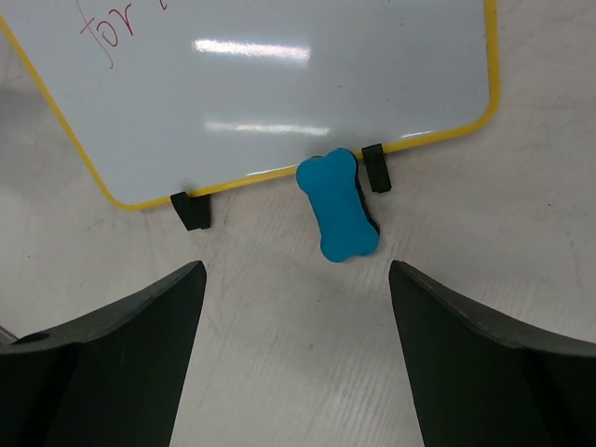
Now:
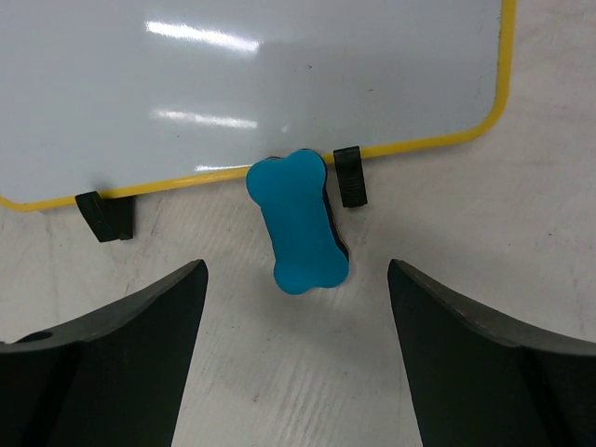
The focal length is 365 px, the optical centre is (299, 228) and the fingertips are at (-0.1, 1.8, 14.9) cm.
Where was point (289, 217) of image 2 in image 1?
[330, 202]
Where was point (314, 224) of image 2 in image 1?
[349, 206]
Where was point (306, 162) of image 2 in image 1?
[341, 158]
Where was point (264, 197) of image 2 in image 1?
[310, 188]
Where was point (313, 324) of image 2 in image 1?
[354, 286]
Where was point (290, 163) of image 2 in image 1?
[328, 160]
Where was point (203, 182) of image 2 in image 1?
[262, 180]
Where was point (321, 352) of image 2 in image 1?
[362, 309]
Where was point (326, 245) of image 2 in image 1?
[360, 222]
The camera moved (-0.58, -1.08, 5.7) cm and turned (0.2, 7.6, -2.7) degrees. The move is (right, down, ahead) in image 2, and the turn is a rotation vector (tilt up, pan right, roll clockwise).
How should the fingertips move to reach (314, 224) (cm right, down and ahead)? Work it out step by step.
In image 1: (349, 206)
Lens distortion: small
With the camera's turn undone = (349, 206) rotated by (-0.2, -7.6, 2.7) degrees = (301, 209)
Disparity in y = 209 - 224 = -15 px
Pixels from centre = 209 - 228 = -19 px
Depth = (focal length * move down - pixels from centre * move ahead) / disparity = (365 * (-1.08) - (-19) * 5.7) / (-15) = (-394.2 - (-108.3)) / (-15) = -285.9 / (-15) = 19.1 cm
Right of the camera = (x - centre x) * depth / focal length = (314 - 299) * 19.1 / 365 = 0.8 cm
Down from the camera = (y - centre y) * depth / focal length = (224 - 228) * 19.1 / 365 = -0.2 cm
Offset = (right, down, depth) - fingertips = (0.8, -0.2, 19.1) - (-0.1, 1.8, 14.9) = (0.9, -2.0, 4.2) cm
If I closed now, would that point be between the fingertips? no
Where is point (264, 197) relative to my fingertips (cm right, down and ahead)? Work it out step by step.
In image 1: (310, 188)
Lens distortion: small
With the camera's turn undone = (310, 188) rotated by (-0.2, -7.6, 2.7) degrees = (263, 189)
Disparity in y = 189 - 197 = -8 px, too small to triangulate
Depth by eye: about 18.7 cm
Right of the camera = (x - centre x) * depth / focal length = (264 - 299) * 18.7 / 365 = -1.8 cm
Down from the camera = (y - centre y) * depth / focal length = (197 - 228) * 18.7 / 365 = -1.6 cm
Offset = (right, down, depth) - fingertips = (-1.8, -1.6, 18.7) - (-0.1, 1.8, 14.9) = (-1.7, -3.4, 3.8) cm
If I closed now, would that point be between the fingertips? no
